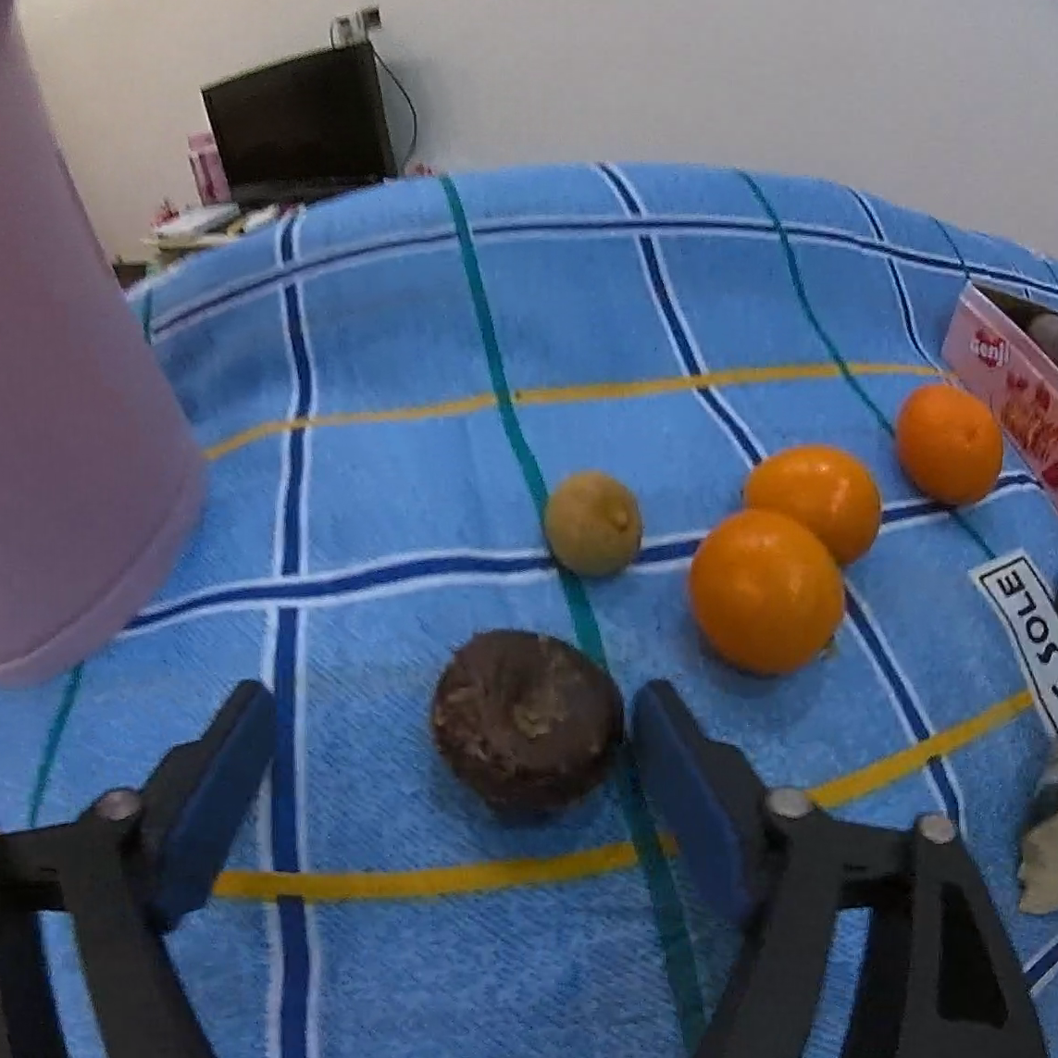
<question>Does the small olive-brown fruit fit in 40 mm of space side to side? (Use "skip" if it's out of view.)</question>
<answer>yes</answer>
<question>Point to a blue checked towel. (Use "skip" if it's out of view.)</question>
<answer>(378, 354)</answer>
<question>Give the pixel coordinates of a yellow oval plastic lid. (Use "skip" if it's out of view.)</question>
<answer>skip</answer>
